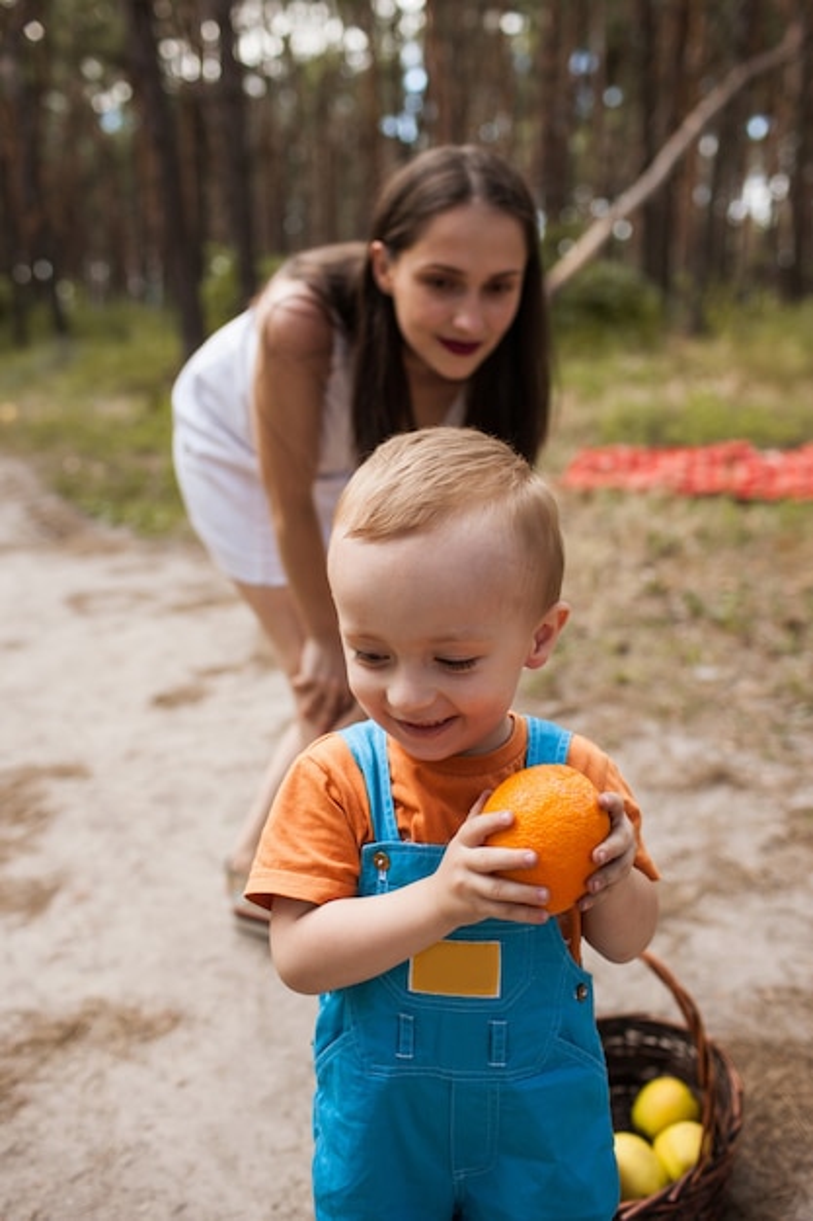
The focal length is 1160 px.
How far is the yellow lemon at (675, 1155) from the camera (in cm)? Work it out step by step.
Endpoints: (678, 1122), (678, 1180)
True size ~ 9.9 cm
Size in pixels = 1180 - 1122 = 58 px
Distance = focal length * true size / size in pixels = 1160 * 9.9 / 58 = 198.0 cm
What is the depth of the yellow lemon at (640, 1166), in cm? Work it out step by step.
Endpoints: (631, 1132), (631, 1200)
True size ~ 11.4 cm
Size in pixels = 1200 - 1132 = 68 px
Distance = focal length * true size / size in pixels = 1160 * 11.4 / 68 = 194.5 cm
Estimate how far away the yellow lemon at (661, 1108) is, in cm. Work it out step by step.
Endpoints: (632, 1125), (695, 1097)
True size ~ 12.4 cm
Size in pixels = sqrt((695 - 632)**2 + (1125 - 1097)**2) = 69 px
Distance = focal length * true size / size in pixels = 1160 * 12.4 / 69 = 208.5 cm
